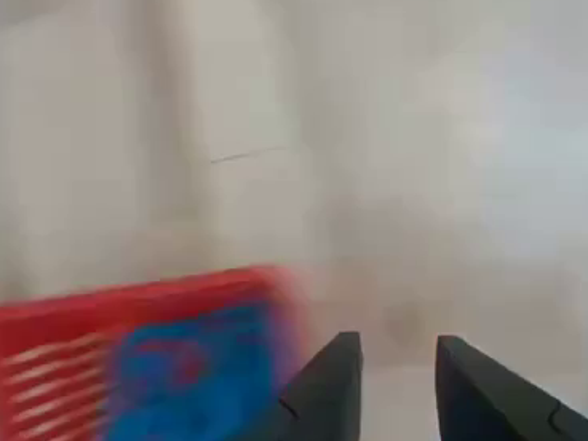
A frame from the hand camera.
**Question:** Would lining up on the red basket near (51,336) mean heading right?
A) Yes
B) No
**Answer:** B

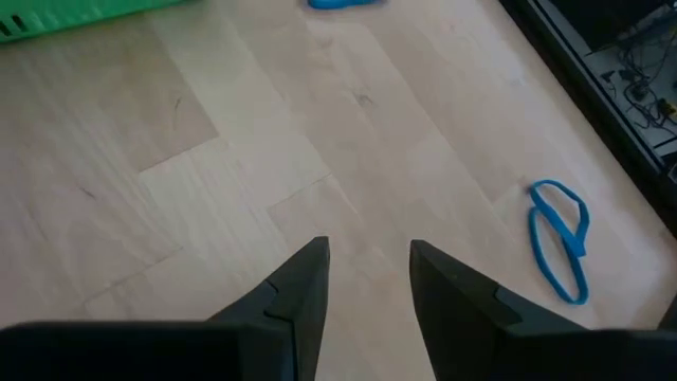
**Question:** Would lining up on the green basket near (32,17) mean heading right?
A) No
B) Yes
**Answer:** A

